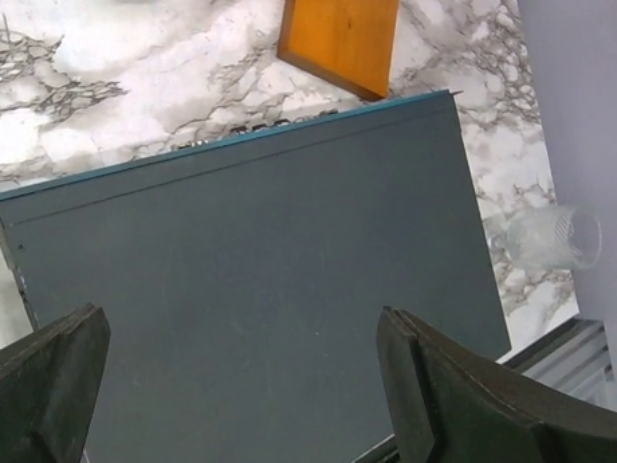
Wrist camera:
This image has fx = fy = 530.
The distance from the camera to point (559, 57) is 730 millimetres.
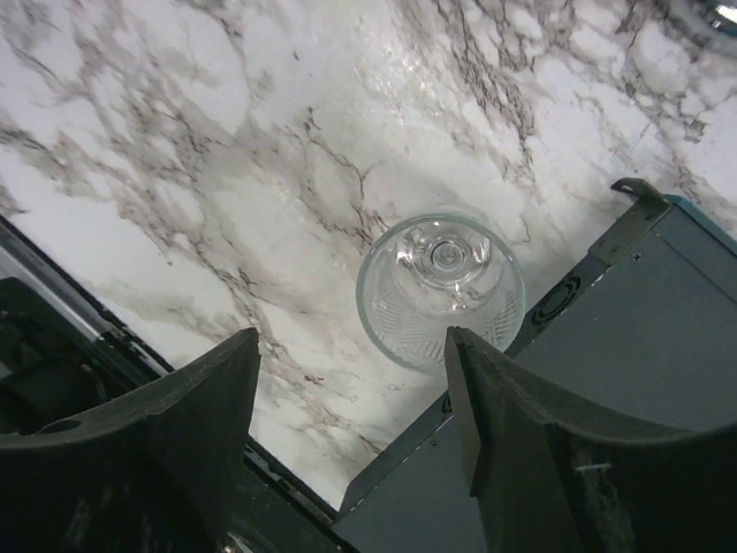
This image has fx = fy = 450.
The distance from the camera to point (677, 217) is 220 millimetres.
